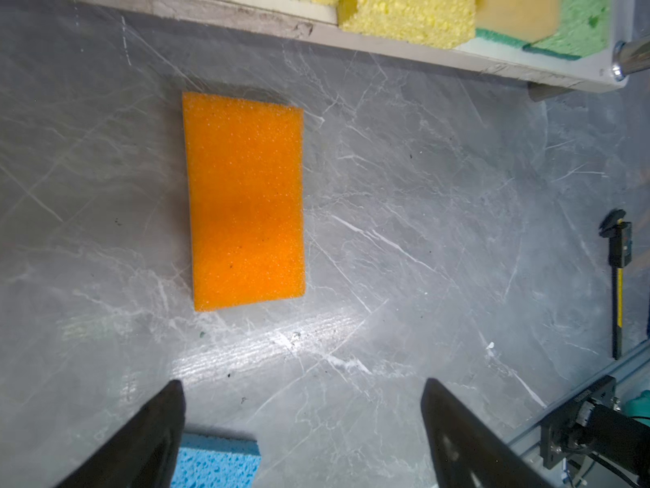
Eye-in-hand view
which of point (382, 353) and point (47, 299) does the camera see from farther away point (382, 353)
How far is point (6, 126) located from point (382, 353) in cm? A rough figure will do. 28 cm
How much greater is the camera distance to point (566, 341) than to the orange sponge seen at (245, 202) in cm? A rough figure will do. 26 cm
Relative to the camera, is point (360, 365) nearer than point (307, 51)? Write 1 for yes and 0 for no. 0
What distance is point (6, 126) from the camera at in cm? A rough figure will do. 12 cm
